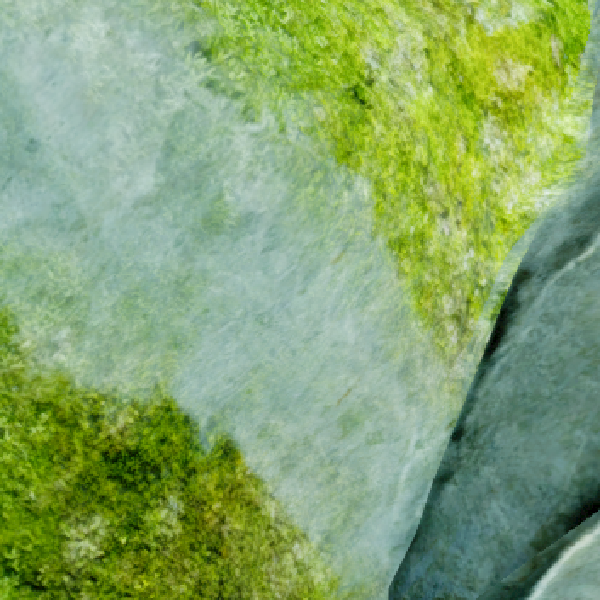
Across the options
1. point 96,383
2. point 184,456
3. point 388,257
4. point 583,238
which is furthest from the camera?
point 583,238

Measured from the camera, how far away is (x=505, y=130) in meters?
1.79

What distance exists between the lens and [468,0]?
5.89 ft

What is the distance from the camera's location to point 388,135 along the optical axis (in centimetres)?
136

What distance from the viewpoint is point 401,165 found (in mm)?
1385

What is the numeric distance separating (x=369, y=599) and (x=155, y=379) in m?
0.89

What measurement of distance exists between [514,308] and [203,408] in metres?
0.95

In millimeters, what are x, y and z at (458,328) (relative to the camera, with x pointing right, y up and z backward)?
(431, -93, -1525)

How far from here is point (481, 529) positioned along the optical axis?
130cm

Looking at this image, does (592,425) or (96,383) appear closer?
(96,383)

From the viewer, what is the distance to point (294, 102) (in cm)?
118

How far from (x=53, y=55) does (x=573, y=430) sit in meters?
1.32

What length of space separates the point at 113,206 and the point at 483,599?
1.20m

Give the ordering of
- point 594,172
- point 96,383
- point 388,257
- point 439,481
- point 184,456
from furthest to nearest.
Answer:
point 594,172 > point 439,481 > point 388,257 > point 184,456 > point 96,383

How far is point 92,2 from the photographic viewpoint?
40.2 inches

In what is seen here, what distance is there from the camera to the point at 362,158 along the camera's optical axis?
1296 millimetres

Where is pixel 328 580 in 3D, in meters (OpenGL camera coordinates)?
(0.08, -0.80, -1.45)

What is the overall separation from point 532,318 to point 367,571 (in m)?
0.85

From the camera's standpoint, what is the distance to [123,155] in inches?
41.9

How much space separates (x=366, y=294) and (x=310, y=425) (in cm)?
37

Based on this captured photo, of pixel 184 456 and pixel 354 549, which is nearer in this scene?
pixel 184 456

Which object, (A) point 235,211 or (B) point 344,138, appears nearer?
(A) point 235,211

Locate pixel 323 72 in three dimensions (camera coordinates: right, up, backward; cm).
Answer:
(5, 47, -127)
